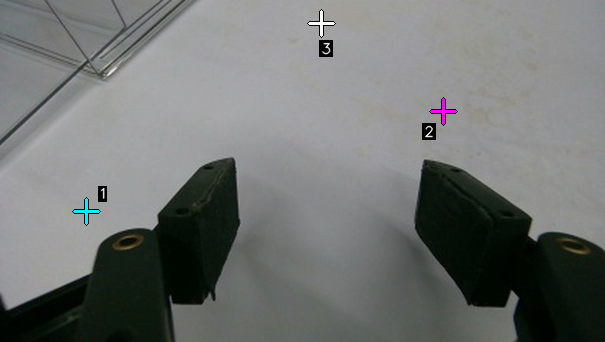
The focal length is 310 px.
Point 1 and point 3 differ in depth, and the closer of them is point 1.
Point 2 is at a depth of 149 mm.
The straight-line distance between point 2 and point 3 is 89 mm.
